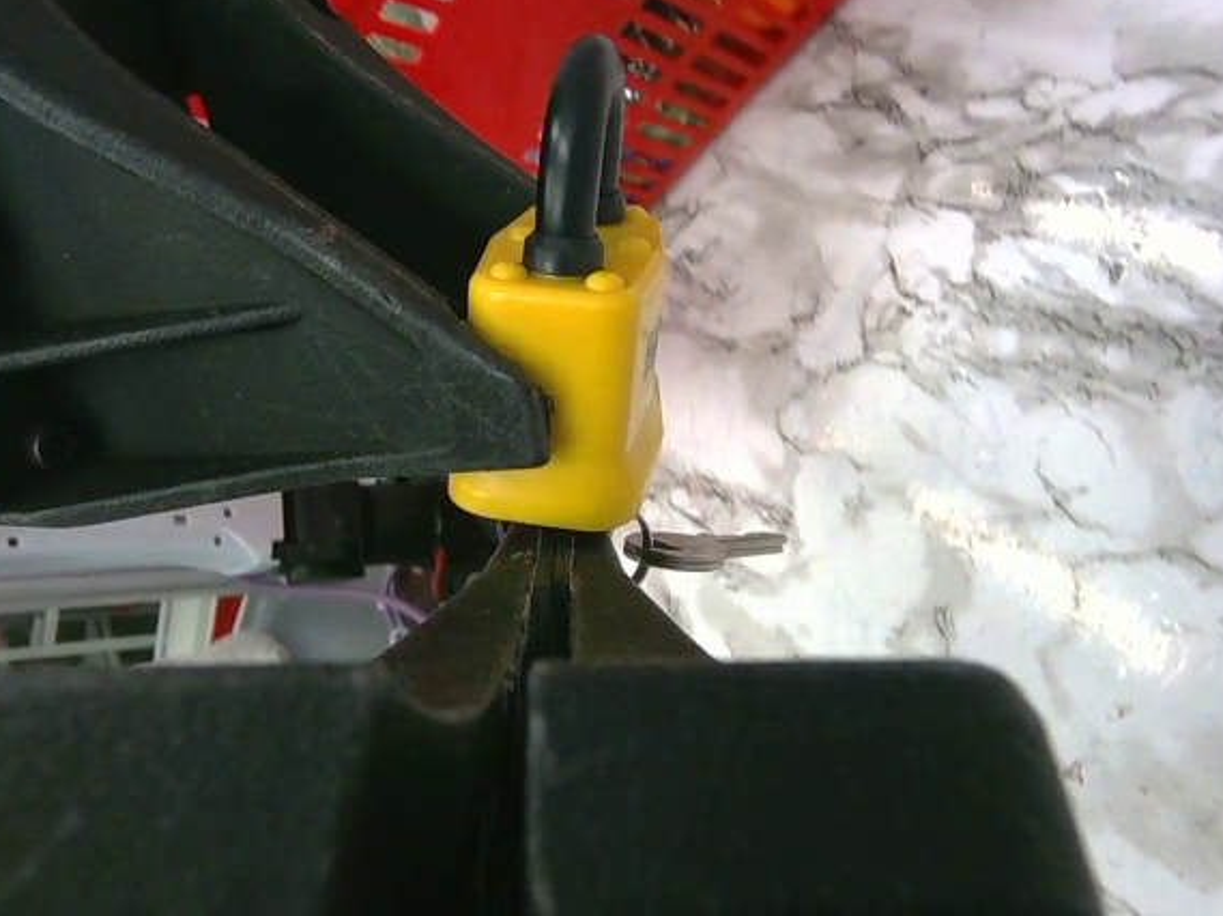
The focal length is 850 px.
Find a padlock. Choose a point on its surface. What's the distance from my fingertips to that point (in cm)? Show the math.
Where the fingertips would meet: at (564, 516), depth ≈ 14.9 cm
Padlock: at (566, 287), depth ≈ 10.5 cm
Ahead = object depth - fingertip depth = 10.5 - 14.9 = -4.4 cm
Right of the fingertips ≈ 0.2 cm
Down from the fingertips ≈ -3.4 cm
Straight-line distance = sqrt(ahead^2 + right^2 + down^2) = sqrt((-4.4)^2 + 0.2^2 + (-3.4)^2) = 5.6 cm
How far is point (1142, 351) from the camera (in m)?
0.297
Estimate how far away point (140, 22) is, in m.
0.143
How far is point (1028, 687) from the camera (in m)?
0.321
